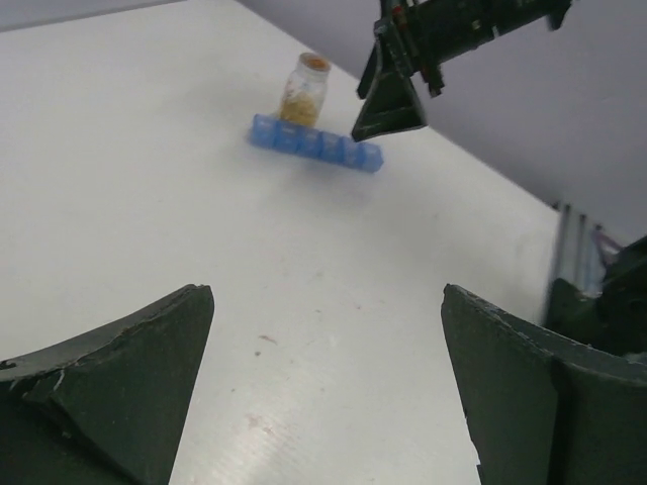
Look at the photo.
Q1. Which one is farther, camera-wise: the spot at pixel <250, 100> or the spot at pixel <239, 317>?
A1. the spot at pixel <250, 100>

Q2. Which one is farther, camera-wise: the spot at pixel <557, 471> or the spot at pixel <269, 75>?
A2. the spot at pixel <269, 75>

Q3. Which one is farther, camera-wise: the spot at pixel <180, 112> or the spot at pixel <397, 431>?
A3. the spot at pixel <180, 112>

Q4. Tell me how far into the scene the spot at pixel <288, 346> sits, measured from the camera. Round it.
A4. 34 cm

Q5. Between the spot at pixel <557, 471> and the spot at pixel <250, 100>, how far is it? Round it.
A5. 54 cm

